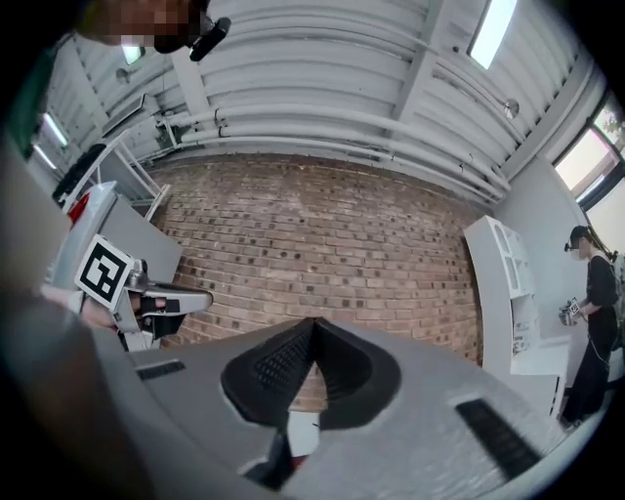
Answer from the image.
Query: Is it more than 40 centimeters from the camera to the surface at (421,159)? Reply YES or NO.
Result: YES
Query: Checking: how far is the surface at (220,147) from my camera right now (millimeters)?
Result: 1223
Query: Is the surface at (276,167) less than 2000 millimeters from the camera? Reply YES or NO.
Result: YES
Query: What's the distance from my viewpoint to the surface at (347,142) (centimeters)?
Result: 109.9
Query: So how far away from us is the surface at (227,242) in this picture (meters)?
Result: 0.824
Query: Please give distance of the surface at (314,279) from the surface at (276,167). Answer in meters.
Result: 0.974
